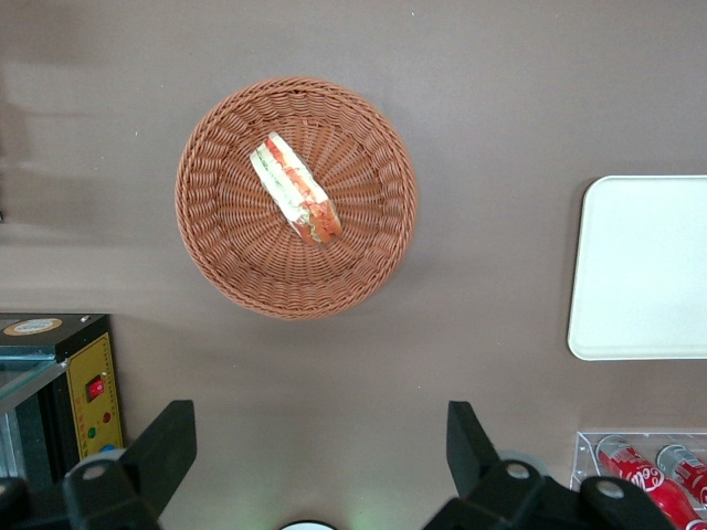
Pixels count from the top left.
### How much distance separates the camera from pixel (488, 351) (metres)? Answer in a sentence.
In camera coordinates, pixel (488, 351) has a depth of 0.630 m.

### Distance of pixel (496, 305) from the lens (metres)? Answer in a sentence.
From the lens, pixel (496, 305) is about 0.614 m away.

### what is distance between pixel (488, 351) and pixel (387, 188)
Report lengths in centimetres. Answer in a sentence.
From pixel (488, 351) to pixel (387, 188) it is 28.4 cm.

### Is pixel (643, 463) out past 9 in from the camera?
yes

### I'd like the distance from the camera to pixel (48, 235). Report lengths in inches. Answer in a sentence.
From the viewpoint of this photo, pixel (48, 235) is 22.9 in away.

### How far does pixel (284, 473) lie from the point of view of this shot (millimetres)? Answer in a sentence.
Relative to the camera, pixel (284, 473) sits at a depth of 671 mm.

